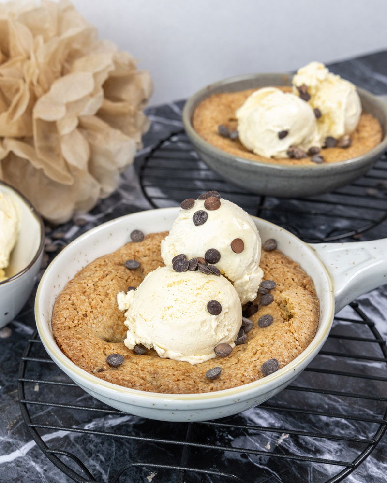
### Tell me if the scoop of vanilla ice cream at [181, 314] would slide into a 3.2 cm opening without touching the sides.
no

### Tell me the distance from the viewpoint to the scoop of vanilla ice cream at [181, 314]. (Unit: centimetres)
around 39.3 cm

